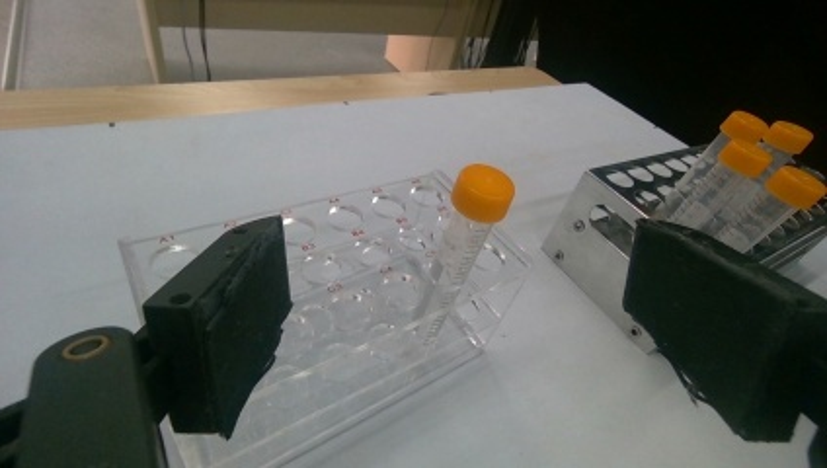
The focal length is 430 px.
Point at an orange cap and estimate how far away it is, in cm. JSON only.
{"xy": [484, 186], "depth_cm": 14.7}
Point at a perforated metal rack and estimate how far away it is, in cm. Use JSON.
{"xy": [621, 190], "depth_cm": 26.5}
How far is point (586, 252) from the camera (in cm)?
29.0
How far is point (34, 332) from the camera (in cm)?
19.7
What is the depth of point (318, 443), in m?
0.189
